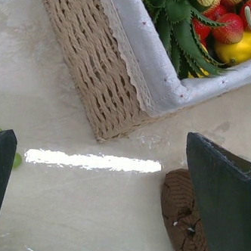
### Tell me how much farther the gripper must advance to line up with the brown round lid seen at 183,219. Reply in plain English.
Approximately 0.030 m.

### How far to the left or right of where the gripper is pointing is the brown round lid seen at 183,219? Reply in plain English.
0.085 m to the right or so.

